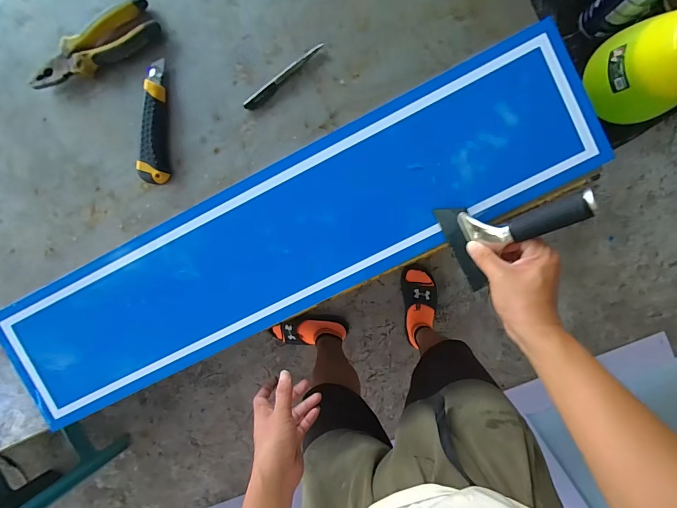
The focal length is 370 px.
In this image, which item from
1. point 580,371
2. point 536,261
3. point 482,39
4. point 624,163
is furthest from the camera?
point 624,163

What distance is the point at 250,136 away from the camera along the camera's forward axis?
0.516 metres

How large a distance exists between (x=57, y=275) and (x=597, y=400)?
70.8cm

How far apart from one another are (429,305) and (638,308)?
0.699 m

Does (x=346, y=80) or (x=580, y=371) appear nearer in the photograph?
(x=580, y=371)

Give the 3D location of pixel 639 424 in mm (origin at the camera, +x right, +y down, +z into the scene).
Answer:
(261, 148, 312)

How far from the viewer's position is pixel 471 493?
38.5 centimetres

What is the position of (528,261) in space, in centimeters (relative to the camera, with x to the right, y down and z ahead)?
(21.2, 0.9, 40.4)

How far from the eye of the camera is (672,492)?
283mm

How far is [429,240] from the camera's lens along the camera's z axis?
1.673 feet

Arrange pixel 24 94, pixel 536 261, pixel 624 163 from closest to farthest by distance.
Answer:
pixel 536 261 → pixel 24 94 → pixel 624 163

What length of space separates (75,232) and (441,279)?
102.7 centimetres

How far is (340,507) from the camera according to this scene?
0.495 metres

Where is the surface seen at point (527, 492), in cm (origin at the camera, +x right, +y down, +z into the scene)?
(21.8, 27.4, 41.8)

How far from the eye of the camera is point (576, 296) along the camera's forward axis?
47.92 inches

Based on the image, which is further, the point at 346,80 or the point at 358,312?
the point at 358,312

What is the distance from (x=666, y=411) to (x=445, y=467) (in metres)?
1.187

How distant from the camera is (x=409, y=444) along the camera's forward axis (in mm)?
515

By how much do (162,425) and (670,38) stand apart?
1.643 meters

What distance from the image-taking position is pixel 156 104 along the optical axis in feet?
1.667

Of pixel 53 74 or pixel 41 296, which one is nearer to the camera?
pixel 53 74

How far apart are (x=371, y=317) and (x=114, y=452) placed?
1.057 meters

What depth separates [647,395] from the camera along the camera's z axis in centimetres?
120.4
